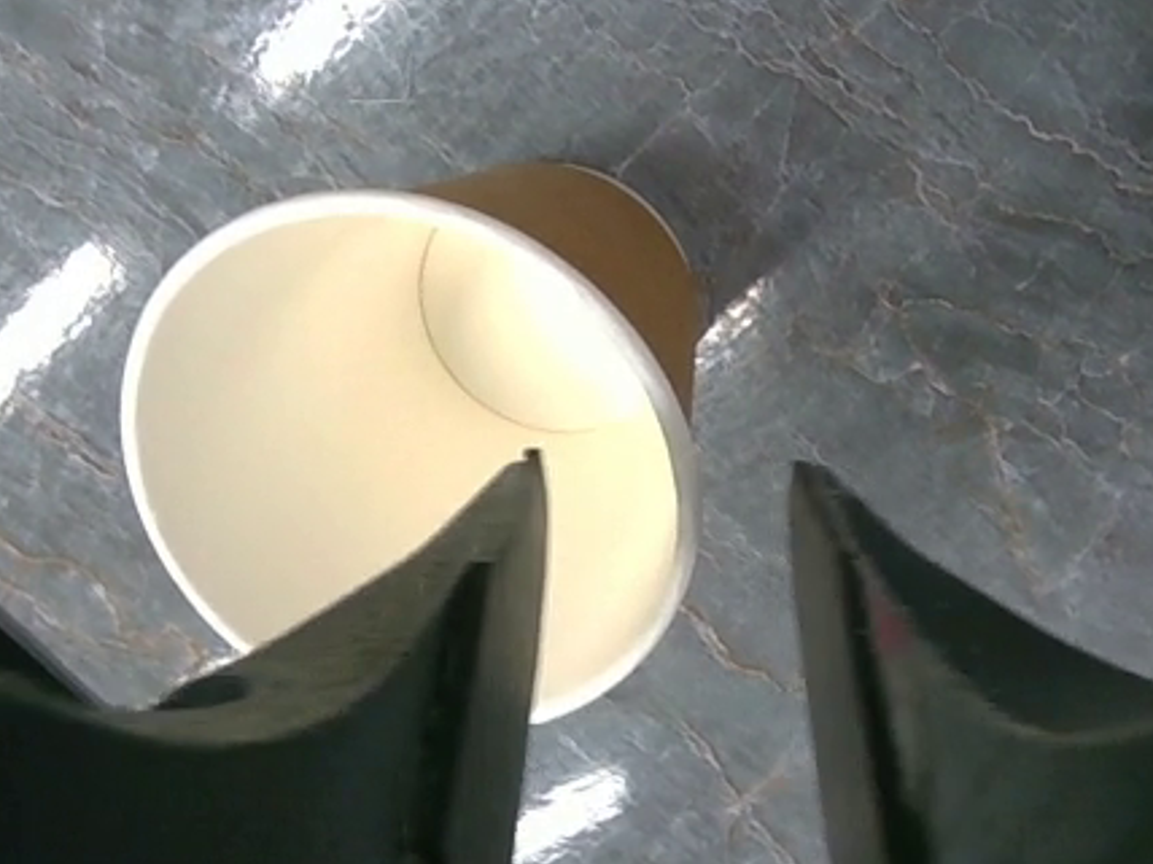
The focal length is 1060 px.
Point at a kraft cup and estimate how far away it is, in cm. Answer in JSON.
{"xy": [348, 356], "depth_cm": 20.0}
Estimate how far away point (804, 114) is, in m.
0.217
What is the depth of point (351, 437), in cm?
19.8
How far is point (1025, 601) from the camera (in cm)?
24.9
